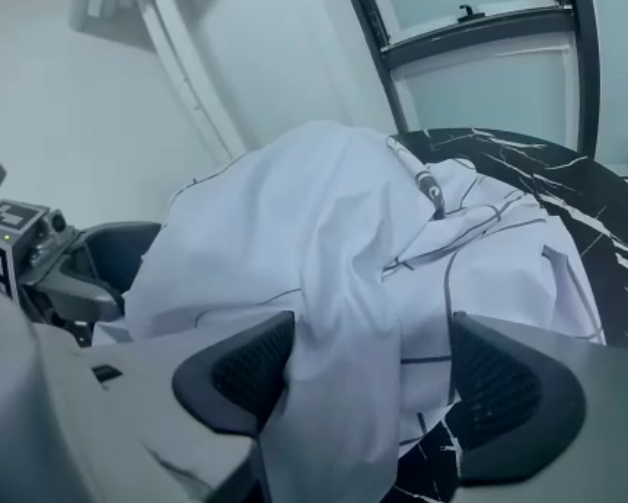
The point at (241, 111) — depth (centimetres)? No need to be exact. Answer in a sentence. In camera coordinates, the point at (241, 111) has a depth of 106 centimetres.
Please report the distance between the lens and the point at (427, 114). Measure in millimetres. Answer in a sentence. The range from the camera to the point at (427, 114) is 841 millimetres.
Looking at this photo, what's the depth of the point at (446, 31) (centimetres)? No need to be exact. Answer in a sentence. The point at (446, 31) is at a depth of 48 centimetres.
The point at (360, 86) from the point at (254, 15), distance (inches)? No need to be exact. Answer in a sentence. The point at (360, 86) and the point at (254, 15) are 22 inches apart.
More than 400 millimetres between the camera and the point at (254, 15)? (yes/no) yes
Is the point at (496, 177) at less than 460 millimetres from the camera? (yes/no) yes
